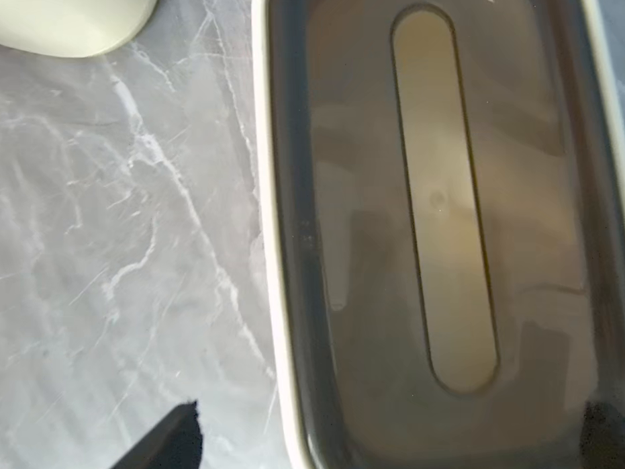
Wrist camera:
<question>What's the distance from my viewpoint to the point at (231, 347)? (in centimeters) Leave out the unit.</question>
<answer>23.1</answer>
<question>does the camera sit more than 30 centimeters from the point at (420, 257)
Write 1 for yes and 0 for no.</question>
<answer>0</answer>
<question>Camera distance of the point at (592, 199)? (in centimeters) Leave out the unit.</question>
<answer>13.0</answer>
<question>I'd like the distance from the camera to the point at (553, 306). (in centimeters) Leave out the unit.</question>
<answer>13.4</answer>
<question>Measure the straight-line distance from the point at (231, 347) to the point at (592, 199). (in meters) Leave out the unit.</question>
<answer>0.170</answer>
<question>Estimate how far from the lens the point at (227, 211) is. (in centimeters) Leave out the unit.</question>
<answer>23.2</answer>
